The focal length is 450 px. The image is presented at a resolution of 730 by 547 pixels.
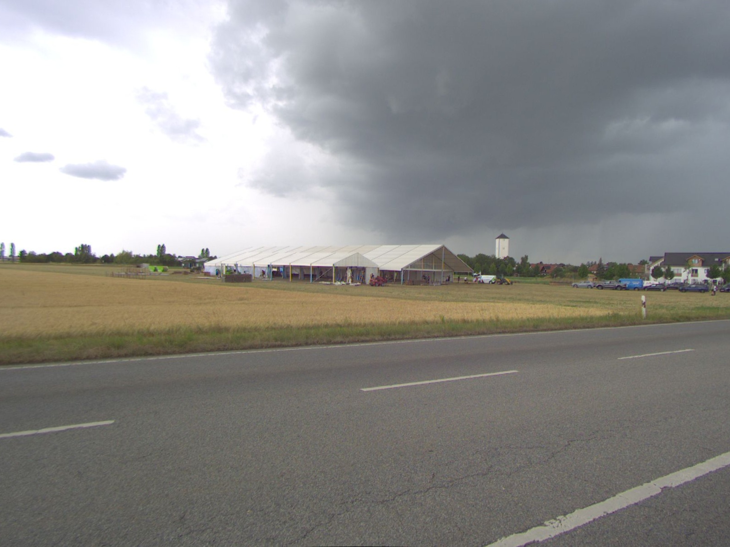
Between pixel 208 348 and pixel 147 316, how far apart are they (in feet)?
18.3

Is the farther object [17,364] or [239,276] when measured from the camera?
[239,276]

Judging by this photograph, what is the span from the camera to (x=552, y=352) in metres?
9.27

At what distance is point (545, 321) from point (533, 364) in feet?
24.9

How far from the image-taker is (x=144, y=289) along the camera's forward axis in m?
32.3

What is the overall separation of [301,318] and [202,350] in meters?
5.85

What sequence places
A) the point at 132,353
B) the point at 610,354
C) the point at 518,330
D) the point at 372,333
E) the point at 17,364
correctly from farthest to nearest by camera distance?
1. the point at 518,330
2. the point at 372,333
3. the point at 610,354
4. the point at 132,353
5. the point at 17,364

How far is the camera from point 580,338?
11.5m

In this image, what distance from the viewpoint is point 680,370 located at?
751cm

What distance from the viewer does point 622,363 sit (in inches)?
315

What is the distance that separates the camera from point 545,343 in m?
10.4

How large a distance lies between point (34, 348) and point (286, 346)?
177 inches

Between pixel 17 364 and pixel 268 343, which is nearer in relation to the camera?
pixel 17 364

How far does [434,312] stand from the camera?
18.1 meters

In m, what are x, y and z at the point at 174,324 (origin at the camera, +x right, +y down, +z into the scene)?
(-5.28, 1.35, 12.39)

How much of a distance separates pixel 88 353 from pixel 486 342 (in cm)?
825

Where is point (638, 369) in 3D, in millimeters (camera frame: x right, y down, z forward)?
(4565, 1547, 7502)

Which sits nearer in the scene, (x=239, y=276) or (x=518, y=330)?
(x=518, y=330)

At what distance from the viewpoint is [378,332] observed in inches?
450

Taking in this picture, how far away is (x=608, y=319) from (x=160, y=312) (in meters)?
15.6

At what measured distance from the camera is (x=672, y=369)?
7581 mm

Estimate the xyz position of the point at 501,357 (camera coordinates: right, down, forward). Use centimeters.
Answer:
(259, 152, 854)

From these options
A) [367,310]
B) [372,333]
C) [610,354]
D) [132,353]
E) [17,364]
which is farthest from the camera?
[367,310]
